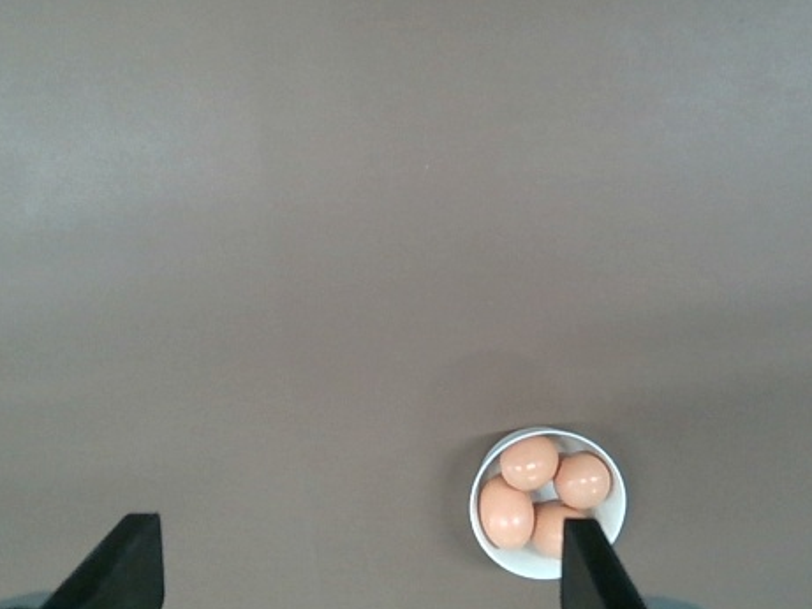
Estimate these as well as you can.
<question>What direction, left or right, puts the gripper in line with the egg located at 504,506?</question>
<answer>right</answer>
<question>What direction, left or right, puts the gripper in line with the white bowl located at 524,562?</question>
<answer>right</answer>
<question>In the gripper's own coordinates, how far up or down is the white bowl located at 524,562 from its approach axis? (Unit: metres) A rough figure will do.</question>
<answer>down 0.19</answer>
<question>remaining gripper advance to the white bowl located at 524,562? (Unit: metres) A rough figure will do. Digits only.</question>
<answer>0.33</answer>
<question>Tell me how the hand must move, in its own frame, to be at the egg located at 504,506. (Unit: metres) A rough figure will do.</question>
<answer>right 0.08 / down 0.15 / forward 0.33</answer>
